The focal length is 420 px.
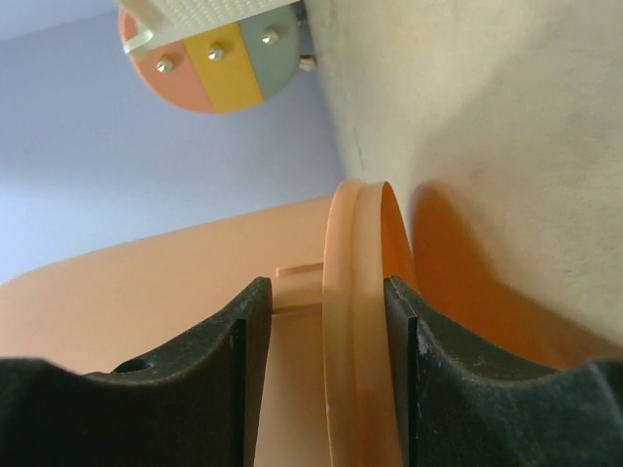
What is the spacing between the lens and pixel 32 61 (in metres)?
0.788

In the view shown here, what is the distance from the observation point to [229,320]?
10.0 centimetres

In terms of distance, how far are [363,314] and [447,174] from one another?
0.274 ft

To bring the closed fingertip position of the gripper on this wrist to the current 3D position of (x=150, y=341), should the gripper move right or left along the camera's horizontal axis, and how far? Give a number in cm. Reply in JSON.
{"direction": "left", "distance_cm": 6.2}

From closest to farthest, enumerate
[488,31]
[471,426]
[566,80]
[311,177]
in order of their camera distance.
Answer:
1. [471,426]
2. [566,80]
3. [488,31]
4. [311,177]

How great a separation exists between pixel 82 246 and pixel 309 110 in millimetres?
493

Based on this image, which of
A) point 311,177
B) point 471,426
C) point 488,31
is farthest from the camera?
point 311,177

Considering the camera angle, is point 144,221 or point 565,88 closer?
point 565,88

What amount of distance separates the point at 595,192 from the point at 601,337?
1.45 inches

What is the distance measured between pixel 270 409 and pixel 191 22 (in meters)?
0.378

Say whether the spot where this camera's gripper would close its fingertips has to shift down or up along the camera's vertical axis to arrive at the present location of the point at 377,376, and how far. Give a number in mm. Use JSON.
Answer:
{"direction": "down", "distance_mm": 24}

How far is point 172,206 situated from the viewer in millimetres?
791

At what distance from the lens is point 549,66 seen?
0.088m

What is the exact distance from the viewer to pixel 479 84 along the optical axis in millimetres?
124

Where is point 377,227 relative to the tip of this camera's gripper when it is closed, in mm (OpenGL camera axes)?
(18, 20, -2)

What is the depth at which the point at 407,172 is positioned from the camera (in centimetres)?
25.2

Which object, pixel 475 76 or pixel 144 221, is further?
pixel 144 221

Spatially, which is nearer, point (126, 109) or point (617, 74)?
point (617, 74)

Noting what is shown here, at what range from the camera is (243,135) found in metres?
0.778

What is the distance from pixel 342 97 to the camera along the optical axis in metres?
0.469

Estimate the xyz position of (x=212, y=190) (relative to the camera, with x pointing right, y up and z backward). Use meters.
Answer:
(-0.181, 0.079, -0.786)

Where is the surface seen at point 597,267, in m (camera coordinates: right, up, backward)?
(0.064, -0.008, -0.091)

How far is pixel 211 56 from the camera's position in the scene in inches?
23.33

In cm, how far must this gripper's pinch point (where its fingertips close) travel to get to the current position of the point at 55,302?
12.3

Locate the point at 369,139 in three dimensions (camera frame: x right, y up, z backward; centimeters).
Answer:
(5.0, 8.1, -36.2)

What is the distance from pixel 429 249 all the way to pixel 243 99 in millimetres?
511

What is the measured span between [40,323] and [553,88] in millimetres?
202
